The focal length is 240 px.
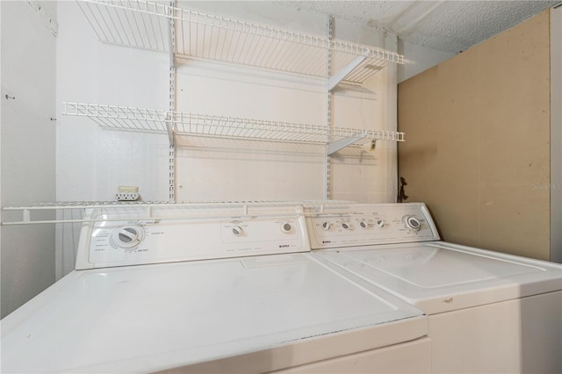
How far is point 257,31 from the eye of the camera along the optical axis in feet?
3.75

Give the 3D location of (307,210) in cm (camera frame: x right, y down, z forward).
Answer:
(12, 11, 111)

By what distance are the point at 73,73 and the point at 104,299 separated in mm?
1033

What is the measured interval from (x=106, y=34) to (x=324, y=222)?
51.9 inches

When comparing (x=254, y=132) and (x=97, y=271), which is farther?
(x=254, y=132)

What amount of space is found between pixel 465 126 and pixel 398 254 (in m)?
0.75

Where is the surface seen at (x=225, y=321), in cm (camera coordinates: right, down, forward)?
(-11, 28, 49)

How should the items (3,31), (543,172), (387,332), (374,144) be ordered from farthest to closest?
(374,144) > (543,172) > (3,31) > (387,332)

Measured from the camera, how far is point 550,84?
0.91m

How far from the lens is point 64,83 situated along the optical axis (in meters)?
1.05

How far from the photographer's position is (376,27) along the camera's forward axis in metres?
1.54

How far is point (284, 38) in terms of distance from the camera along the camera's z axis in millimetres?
1044

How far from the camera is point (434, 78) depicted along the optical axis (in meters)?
1.36

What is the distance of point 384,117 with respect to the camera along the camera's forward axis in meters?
1.57

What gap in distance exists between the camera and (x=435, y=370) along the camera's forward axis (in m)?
0.54

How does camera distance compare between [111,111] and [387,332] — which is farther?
[111,111]

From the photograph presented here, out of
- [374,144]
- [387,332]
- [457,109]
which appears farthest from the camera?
[374,144]

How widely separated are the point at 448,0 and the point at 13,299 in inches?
92.2

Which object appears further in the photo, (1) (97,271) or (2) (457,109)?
(2) (457,109)

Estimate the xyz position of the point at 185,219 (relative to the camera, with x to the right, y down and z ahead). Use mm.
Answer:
(-368, 127, 927)

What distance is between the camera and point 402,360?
505mm

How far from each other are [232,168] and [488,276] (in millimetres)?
1105

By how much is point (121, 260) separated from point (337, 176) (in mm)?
1135
